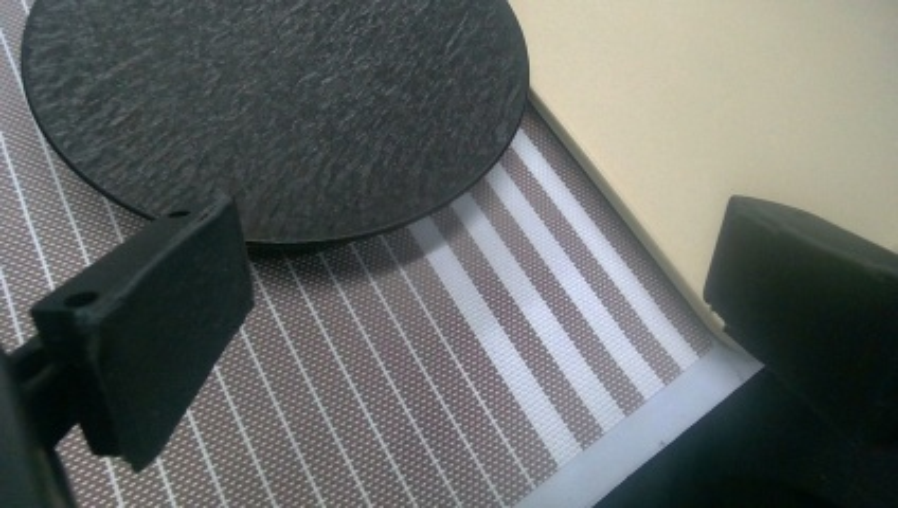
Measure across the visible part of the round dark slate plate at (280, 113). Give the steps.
Actual span ≈ 18.4 cm
Opposite edges: (39, 123), (517, 123)
Span in pixels = 517 − 39 = 478 px
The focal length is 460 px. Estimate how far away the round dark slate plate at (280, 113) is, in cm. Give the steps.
Depth = focal length × actual span / span in pixels = 460 × 18.4 / 478 = 17.7 cm
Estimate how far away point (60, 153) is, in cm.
16.3
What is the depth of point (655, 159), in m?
0.234
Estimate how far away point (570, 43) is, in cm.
26.0
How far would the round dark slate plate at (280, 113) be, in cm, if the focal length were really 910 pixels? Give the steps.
Depth = focal length × actual span / span in pixels = 910 × 18.4 / 478 = 35.0 cm
